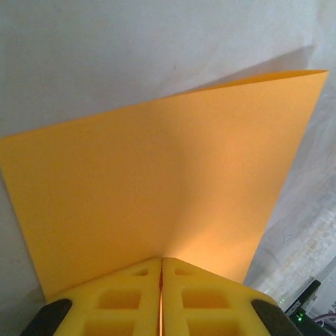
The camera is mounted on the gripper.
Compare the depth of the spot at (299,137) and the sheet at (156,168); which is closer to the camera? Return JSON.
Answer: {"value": "sheet at (156,168)"}
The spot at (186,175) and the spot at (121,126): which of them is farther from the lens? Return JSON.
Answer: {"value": "spot at (186,175)"}
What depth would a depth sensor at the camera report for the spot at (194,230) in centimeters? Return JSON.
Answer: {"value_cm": 9.5}
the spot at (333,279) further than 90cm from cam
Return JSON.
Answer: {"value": false}
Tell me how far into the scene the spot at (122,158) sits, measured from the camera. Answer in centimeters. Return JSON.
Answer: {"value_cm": 6.0}
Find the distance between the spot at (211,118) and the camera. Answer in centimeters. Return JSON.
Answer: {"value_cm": 7.2}
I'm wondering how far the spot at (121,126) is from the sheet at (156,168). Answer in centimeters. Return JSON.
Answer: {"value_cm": 1.6}
